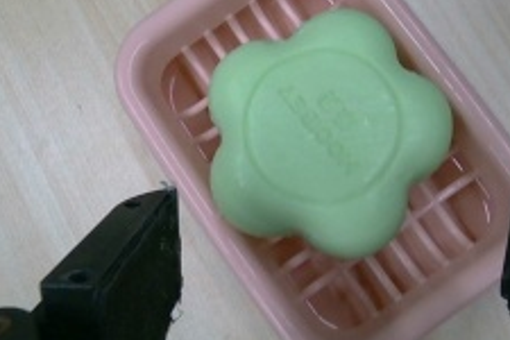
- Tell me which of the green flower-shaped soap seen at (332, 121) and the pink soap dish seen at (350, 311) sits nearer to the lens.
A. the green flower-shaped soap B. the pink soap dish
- A
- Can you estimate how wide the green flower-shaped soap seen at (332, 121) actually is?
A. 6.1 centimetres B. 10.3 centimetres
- A
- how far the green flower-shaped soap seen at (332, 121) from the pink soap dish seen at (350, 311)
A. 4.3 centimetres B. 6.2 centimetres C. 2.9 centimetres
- B
